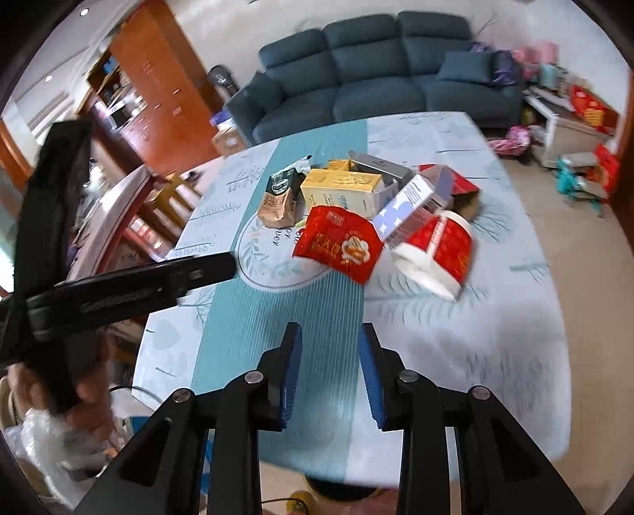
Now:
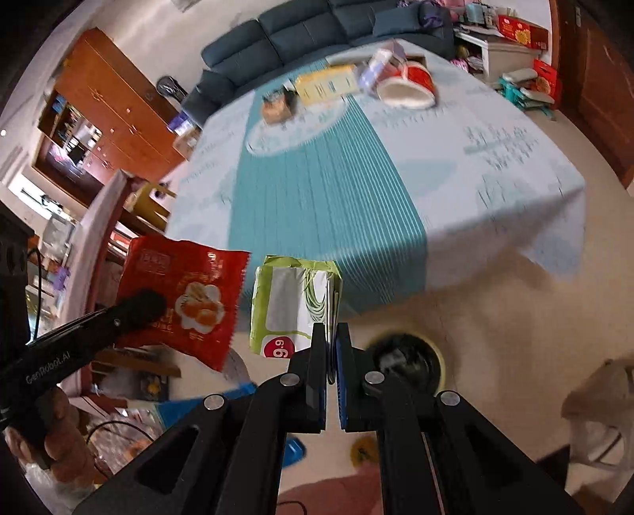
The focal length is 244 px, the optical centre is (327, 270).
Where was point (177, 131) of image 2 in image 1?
[219, 126]
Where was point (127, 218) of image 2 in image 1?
[145, 212]
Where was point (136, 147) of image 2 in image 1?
[176, 130]
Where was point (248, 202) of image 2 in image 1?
[211, 361]
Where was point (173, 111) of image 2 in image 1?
[220, 103]
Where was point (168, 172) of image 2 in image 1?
[203, 162]
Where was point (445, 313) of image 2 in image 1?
hidden
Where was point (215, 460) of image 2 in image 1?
on the gripper
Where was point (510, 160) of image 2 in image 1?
hidden
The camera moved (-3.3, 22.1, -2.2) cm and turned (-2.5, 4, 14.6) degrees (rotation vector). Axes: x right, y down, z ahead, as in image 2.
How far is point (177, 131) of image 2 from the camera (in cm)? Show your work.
Match in image 1: (219, 126)
Lens distortion: too large to triangulate
Estimated depth: about 183.5 cm
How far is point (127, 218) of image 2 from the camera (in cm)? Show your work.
Match in image 1: (145, 212)
Lens distortion: too large to triangulate
Estimated depth: about 110.3 cm
